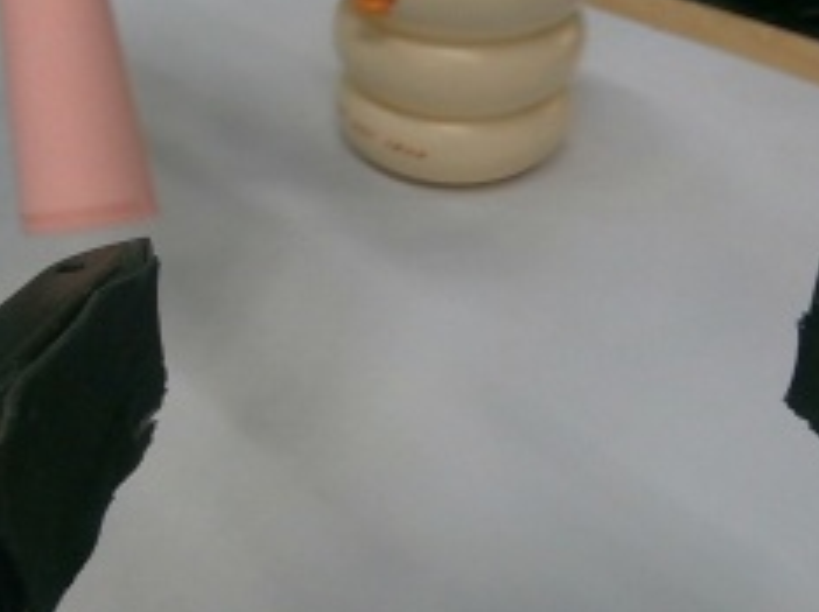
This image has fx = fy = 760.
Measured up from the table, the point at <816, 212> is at 0.0 centimeters.
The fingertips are 11.3 centimeters off the table.
